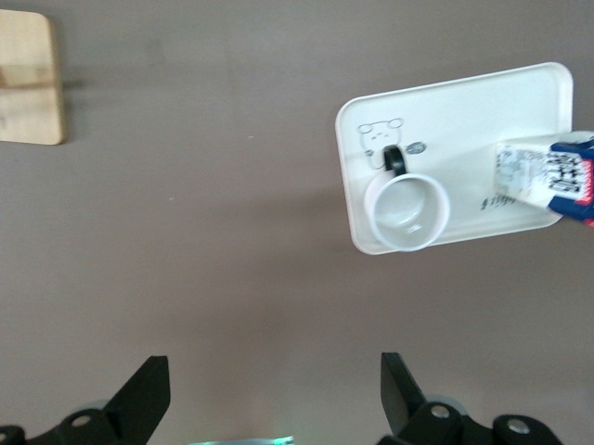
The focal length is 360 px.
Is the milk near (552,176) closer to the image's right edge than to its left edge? yes
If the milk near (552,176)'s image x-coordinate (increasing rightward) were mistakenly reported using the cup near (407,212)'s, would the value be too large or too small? too small
